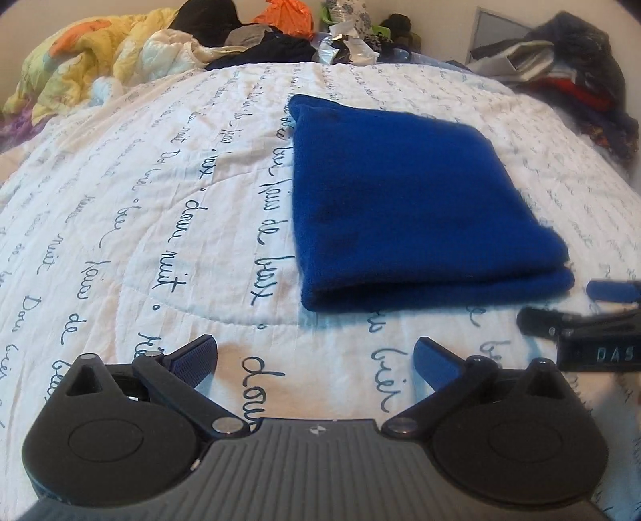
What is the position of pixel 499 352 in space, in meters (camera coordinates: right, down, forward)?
(0.108, 0.049, 0.146)

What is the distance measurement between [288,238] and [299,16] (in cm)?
153.4

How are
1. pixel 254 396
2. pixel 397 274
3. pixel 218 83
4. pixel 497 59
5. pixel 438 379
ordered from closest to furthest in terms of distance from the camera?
pixel 438 379
pixel 254 396
pixel 397 274
pixel 218 83
pixel 497 59

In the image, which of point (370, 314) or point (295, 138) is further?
point (295, 138)

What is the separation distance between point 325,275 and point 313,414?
6.8 centimetres

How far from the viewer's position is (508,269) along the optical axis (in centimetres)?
16.0

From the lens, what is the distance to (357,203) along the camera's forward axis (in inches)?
7.45

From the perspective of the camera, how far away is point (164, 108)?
392 millimetres

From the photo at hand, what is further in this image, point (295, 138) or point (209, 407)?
point (295, 138)

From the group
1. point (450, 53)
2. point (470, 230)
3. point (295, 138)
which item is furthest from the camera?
point (450, 53)

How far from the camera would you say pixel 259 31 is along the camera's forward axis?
0.792 meters

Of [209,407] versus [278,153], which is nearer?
[209,407]

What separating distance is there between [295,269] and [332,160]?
3.60 inches

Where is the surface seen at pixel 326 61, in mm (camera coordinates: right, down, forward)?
(32, -575, 685)

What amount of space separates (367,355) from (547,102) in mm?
1839

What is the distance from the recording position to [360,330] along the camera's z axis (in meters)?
0.157

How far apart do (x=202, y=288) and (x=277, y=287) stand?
0.150ft

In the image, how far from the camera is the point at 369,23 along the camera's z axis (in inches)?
71.87

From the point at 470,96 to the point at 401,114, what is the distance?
398 mm

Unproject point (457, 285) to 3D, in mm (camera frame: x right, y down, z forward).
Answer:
(84, 10, 163)

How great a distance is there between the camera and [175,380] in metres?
0.076

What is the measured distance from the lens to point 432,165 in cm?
22.2

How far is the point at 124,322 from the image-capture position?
15.1cm
